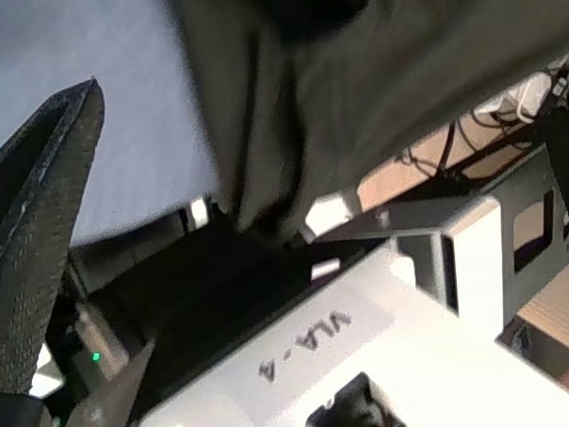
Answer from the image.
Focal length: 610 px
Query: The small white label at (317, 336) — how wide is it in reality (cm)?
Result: 4.1
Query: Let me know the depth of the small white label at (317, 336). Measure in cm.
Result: 34.7
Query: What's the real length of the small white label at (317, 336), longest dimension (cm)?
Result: 9.4
